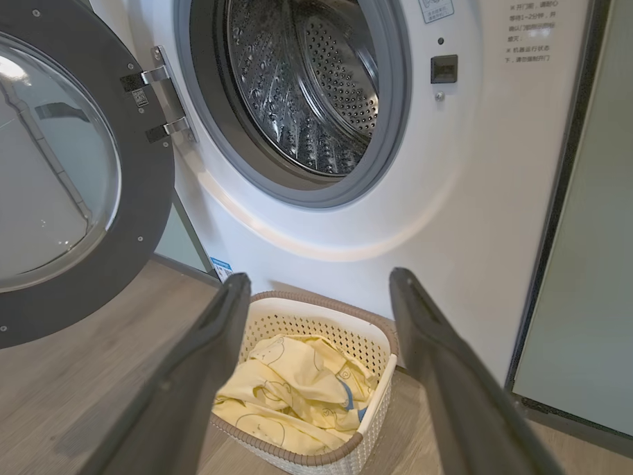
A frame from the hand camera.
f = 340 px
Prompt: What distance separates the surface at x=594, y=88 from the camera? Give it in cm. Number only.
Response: 21.5

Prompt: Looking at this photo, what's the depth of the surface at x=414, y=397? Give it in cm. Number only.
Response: 53.8

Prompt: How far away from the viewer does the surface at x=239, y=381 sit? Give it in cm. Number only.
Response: 46.5

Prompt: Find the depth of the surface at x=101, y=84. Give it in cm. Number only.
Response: 41.1

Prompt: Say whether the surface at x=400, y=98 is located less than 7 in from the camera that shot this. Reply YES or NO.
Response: NO

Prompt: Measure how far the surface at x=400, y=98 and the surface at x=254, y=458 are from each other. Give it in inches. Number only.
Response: 20.8

